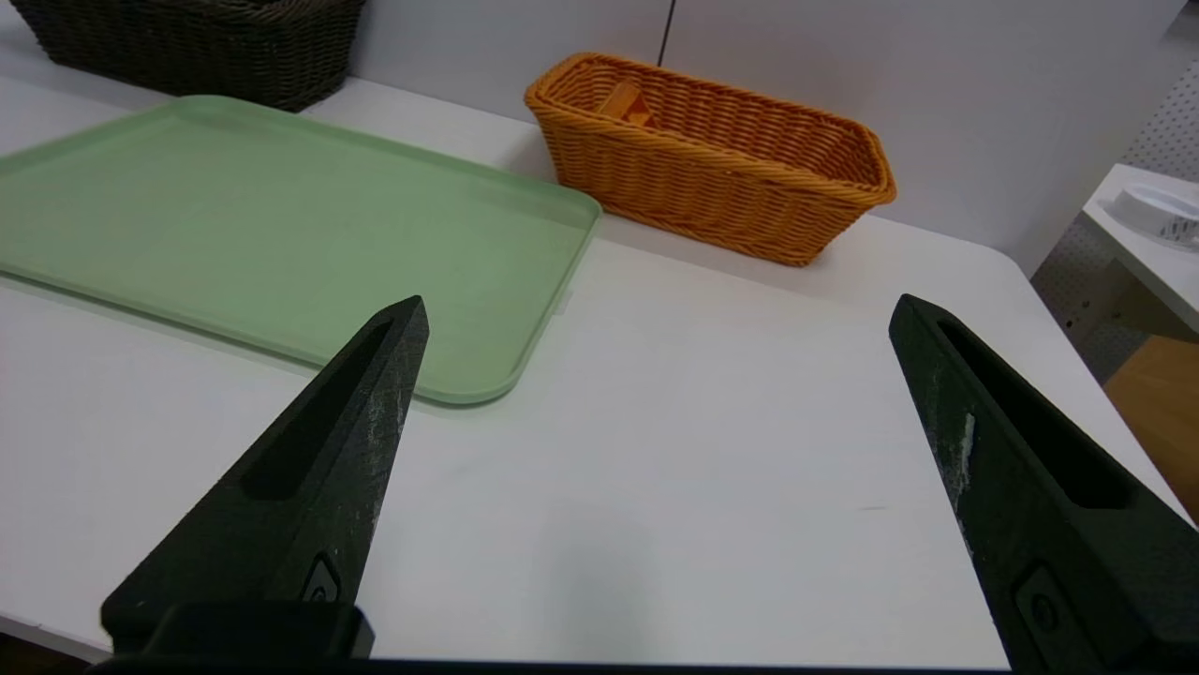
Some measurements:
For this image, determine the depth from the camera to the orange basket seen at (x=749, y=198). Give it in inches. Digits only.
18.2
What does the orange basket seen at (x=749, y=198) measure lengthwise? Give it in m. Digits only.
0.259
